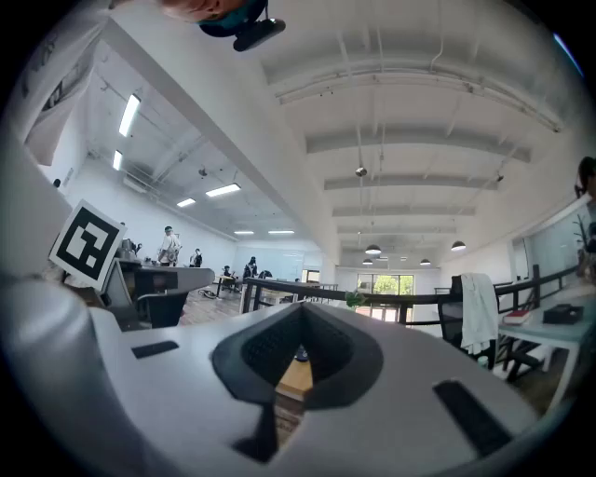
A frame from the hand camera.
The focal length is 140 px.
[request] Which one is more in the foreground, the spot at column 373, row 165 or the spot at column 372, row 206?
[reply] The spot at column 373, row 165
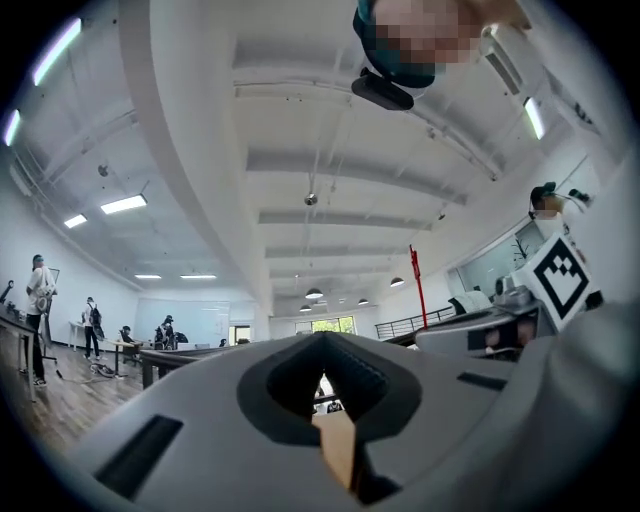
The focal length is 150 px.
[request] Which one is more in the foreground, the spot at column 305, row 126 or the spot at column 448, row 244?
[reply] The spot at column 305, row 126
